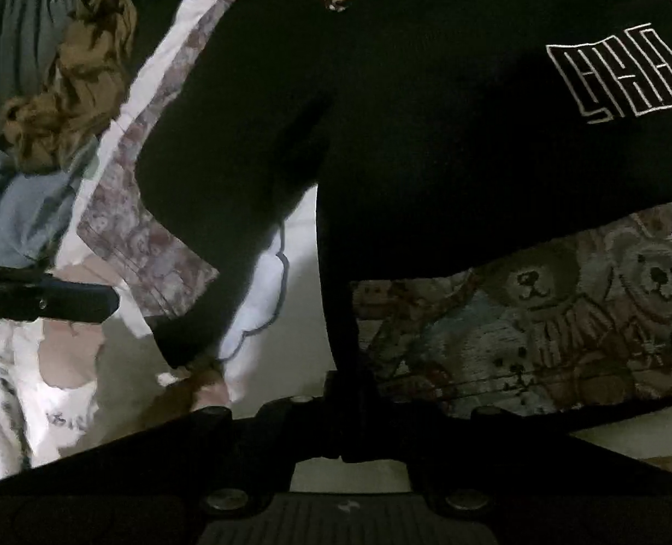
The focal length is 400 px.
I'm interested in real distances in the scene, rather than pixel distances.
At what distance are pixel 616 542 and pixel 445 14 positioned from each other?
294 millimetres

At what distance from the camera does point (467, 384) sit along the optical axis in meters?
0.170

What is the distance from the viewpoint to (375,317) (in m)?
0.200

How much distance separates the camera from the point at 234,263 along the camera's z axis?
0.276 meters

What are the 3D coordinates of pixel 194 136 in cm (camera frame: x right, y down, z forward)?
(-13.2, -12.7, 34.9)

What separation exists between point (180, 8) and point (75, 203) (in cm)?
33.0

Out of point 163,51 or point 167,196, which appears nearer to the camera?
point 167,196

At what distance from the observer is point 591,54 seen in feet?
0.575

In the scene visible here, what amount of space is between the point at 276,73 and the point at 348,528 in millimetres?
343

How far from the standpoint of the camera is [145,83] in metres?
0.487

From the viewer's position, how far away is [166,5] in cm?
48.9

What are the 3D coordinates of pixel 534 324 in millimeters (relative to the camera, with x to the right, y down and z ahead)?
(86, 23, 161)

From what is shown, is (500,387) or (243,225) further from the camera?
(243,225)

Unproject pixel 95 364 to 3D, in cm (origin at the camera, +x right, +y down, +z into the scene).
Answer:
(-24.4, 9.2, 35.3)

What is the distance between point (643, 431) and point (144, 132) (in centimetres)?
53.0

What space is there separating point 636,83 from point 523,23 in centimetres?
8.3

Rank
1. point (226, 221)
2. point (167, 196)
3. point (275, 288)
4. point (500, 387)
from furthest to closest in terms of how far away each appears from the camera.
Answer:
point (167, 196) > point (226, 221) > point (275, 288) > point (500, 387)

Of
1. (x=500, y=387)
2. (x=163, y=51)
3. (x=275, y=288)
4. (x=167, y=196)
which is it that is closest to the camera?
(x=500, y=387)

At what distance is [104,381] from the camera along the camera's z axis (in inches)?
13.28

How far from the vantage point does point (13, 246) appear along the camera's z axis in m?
0.467

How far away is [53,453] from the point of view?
374 mm

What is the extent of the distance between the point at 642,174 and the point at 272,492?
0.197 meters

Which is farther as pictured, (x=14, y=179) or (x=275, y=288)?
(x=14, y=179)
